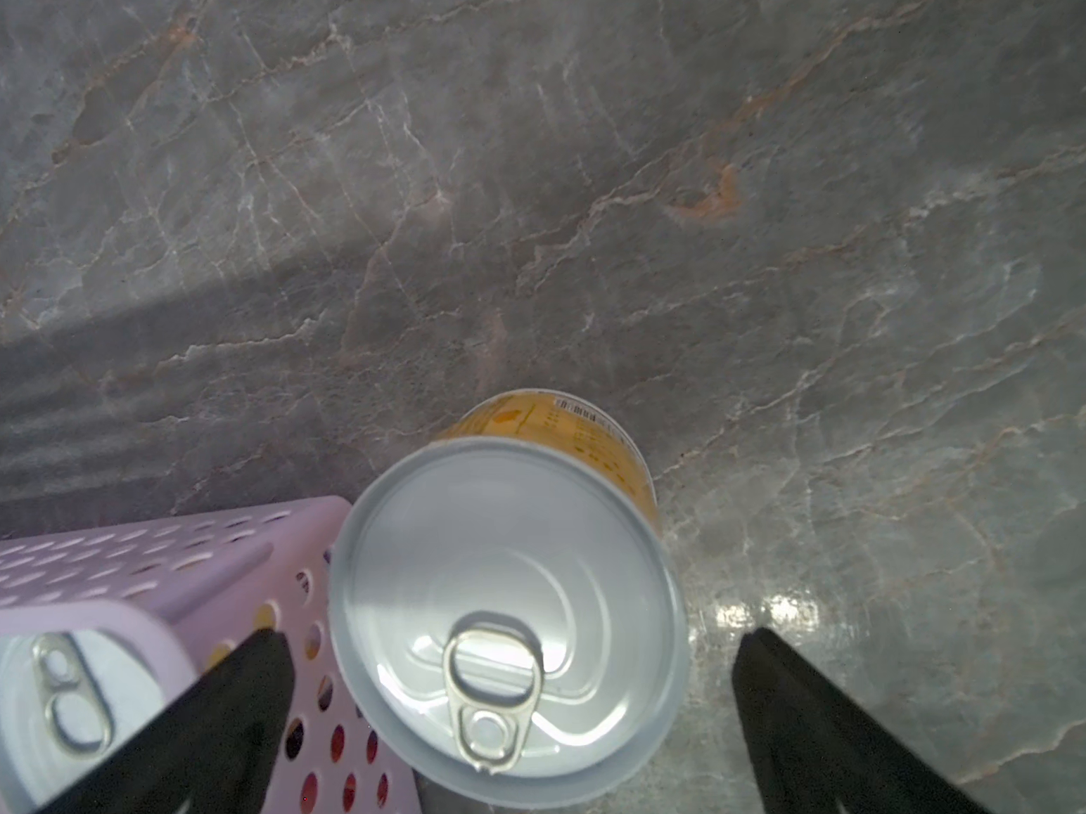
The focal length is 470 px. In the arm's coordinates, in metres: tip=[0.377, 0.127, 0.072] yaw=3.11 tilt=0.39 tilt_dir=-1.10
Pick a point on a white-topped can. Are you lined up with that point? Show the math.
White-topped can: at (511, 620)
Where the gripper would land: (511, 653)
Error right in the picture: about 0.001 m
Error up in the picture: about 0.007 m
Picture right, in the arm's axes = (cos(yaw), sin(yaw)) = (cos(3.11), sin(3.11)) = (-1.000, 0.032)
Picture up, in the arm's axes = (-sin(yaw), cos(yaw)) = (-0.032, -1.000)
Move = error right * picture right + error up * picture up = 0.001 * (-1.000, 0.032) + 0.007 * (-0.032, -1.000) = (-0.001, -0.007) m
Goal = tip + move = (0.377, 0.127) + (-0.001, -0.007) = (0.376, 0.120) m
Length of the move = sqrt((-0.001)^2 + (-0.007)^2) = 0.007 m
Lined up (within 0.02 m)? 0.007 < 0.02, so yes
